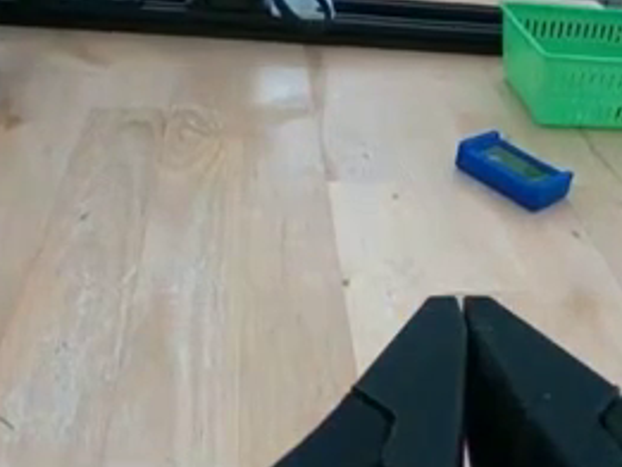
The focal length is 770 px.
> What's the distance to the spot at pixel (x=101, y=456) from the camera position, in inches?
Approximately 11.0 inches.
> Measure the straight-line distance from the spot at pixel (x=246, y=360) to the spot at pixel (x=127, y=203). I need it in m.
~0.129 meters
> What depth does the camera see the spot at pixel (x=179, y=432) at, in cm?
Maybe 29.0 centimeters.
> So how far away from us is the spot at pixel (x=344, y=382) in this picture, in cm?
Approximately 31.5 centimeters.
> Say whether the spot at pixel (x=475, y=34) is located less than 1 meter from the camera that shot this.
yep
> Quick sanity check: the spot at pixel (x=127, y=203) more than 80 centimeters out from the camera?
nope
